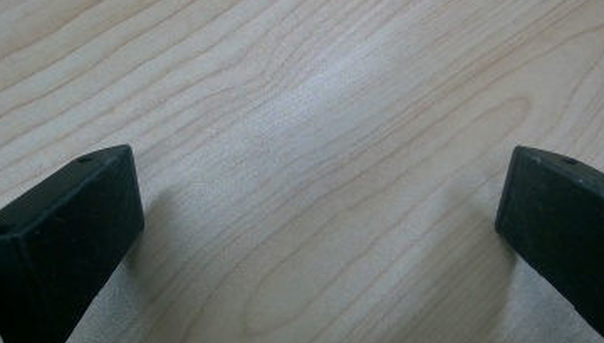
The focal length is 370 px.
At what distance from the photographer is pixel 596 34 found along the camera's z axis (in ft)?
0.49

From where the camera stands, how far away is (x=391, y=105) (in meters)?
0.14

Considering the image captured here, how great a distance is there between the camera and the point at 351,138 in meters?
0.13

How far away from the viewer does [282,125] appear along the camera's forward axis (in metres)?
0.13

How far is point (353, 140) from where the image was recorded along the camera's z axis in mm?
130

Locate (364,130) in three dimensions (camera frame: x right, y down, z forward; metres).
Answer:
(0.022, -0.015, 0.131)

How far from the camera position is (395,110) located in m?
0.13

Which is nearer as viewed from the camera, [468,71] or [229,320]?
[229,320]

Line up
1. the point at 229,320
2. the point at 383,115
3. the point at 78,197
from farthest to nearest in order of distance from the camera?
the point at 383,115, the point at 229,320, the point at 78,197

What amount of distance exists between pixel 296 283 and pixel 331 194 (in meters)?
0.03

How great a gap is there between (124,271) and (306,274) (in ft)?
0.19

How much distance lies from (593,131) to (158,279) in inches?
6.34

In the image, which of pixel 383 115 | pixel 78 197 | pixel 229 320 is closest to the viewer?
pixel 78 197

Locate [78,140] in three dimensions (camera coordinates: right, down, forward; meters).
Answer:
(-0.079, -0.011, 0.125)

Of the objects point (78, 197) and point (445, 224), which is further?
point (445, 224)

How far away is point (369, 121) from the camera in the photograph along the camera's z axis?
13.3 cm

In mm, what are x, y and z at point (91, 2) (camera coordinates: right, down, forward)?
(-85, -68, 144)

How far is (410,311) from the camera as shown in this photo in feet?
0.38

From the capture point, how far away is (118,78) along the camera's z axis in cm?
13.3

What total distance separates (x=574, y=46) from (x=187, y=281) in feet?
0.56

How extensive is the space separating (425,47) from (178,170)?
105mm

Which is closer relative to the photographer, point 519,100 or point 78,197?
point 78,197

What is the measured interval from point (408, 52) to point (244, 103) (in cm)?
6.7
